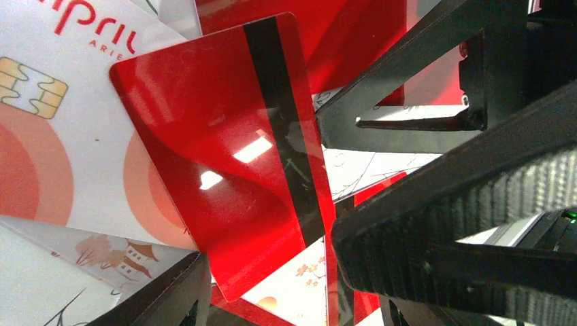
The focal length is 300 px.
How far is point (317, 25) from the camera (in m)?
0.094
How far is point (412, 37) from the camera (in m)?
0.092
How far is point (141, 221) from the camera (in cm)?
8.3
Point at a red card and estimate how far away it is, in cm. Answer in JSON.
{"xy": [215, 92], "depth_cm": 8.3}
